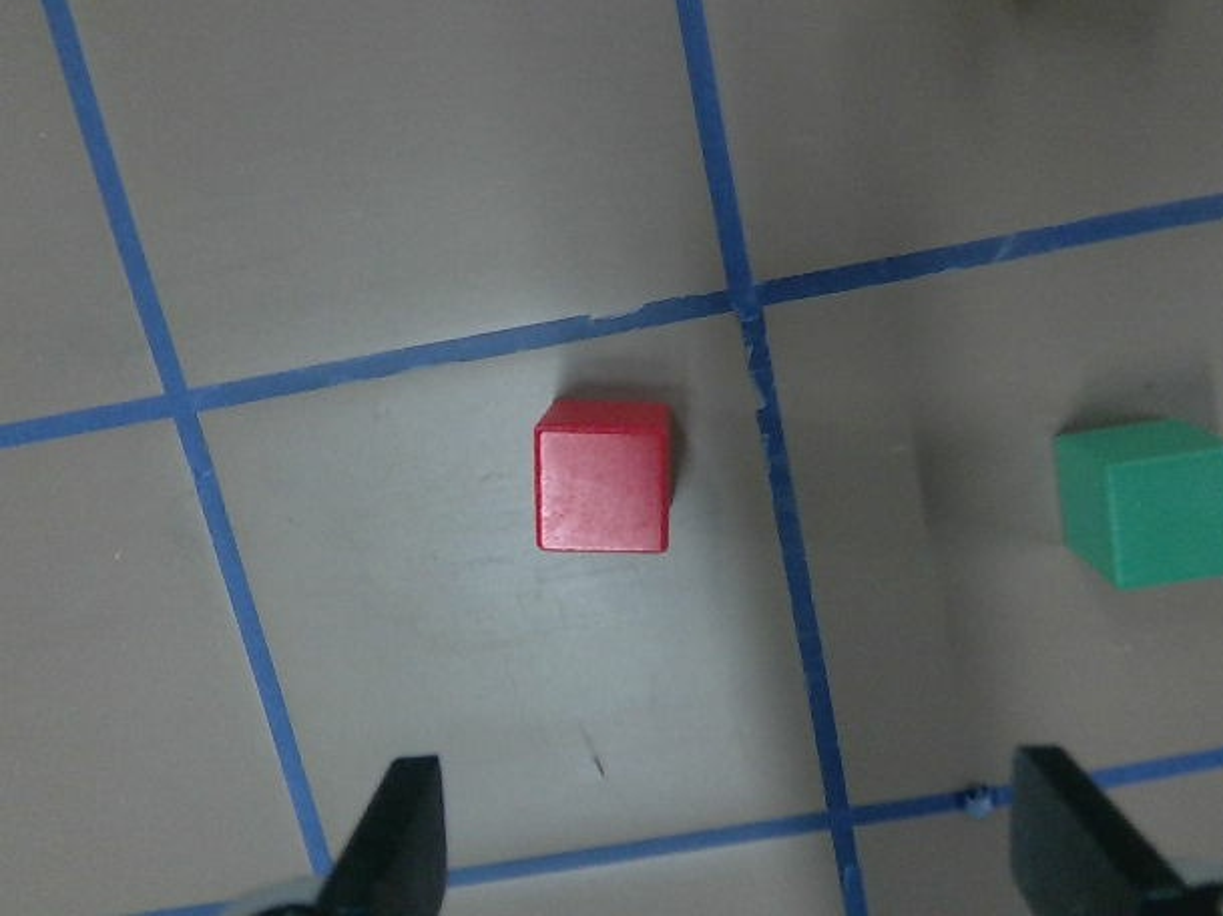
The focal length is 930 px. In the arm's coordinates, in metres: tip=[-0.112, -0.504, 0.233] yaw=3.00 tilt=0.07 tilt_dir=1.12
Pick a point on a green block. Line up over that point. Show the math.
Green block: at (1153, 493)
Where the gripper would land: (693, 473)
Gap right in the picture ≈ 0.162 m
Gap up in the picture ≈ 0.001 m
Picture right, in the arm's axes = (cos(yaw), sin(yaw)) = (cos(3.00), sin(3.00)) = (-0.990, 0.141)
Picture up, in the arm's axes = (-sin(yaw), cos(yaw)) = (-0.141, -0.990)
Move = gap right × picture right + gap up × picture up = 0.162 × (-0.990, 0.141) + 0.001 × (-0.141, -0.990) = (-0.161, 0.022) m
Target = tip + move = (-0.112, -0.504) + (-0.161, 0.022) = (-0.273, -0.482) m
Length of the move = √((-0.161)² + 0.022²) = 0.162 m
Lined up before the move (within 0.02 m)? 0.162 ≥ 0.02, so no
